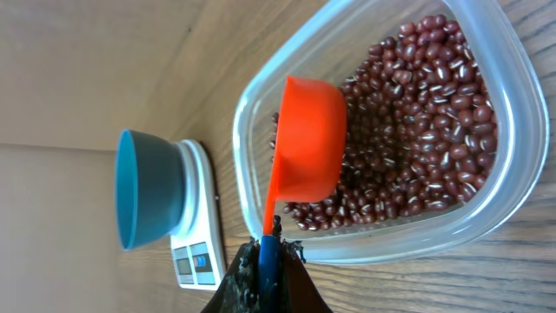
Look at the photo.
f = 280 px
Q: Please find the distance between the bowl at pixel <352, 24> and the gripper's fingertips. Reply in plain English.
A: Straight-line range from the fingertips to the bowl at pixel <352, 24>: 11.4 centimeters.
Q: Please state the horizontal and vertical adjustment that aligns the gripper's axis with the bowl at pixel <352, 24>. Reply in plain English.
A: The sideways and vertical offset from the gripper's axis to the bowl at pixel <352, 24> is 3.7 centimeters right and 7.2 centimeters up.
